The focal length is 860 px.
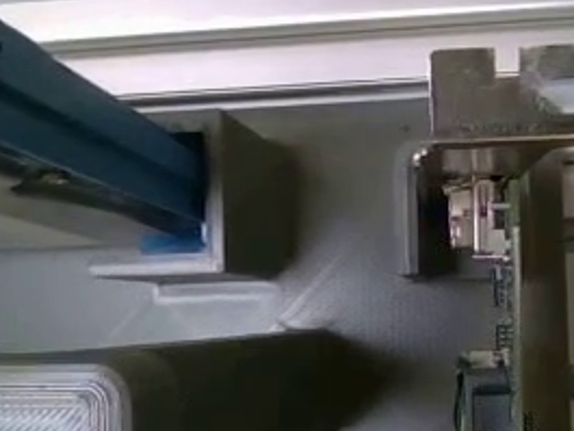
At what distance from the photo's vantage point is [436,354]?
0.724 feet

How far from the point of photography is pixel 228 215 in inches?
7.89

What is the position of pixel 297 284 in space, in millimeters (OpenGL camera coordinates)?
(3, -19, -233)

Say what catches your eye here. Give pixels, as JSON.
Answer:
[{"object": "card", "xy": [538, 380]}]

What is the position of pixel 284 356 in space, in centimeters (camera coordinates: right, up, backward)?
(0.0, -3.0, -18.1)

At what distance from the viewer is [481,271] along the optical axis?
21.6 cm

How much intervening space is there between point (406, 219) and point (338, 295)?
1.87 inches

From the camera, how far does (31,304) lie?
0.828 ft

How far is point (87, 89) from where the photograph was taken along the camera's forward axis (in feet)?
0.51

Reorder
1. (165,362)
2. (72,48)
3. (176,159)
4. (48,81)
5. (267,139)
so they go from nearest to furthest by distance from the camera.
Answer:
(165,362) < (48,81) < (176,159) < (267,139) < (72,48)

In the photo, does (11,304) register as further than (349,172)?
Yes

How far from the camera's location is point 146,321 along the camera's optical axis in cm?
24.3

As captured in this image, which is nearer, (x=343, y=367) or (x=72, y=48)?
(x=343, y=367)

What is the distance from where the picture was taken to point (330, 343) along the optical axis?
0.750ft

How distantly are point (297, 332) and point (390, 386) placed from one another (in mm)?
29

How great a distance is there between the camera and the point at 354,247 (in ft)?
0.76

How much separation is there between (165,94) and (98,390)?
6.75 inches
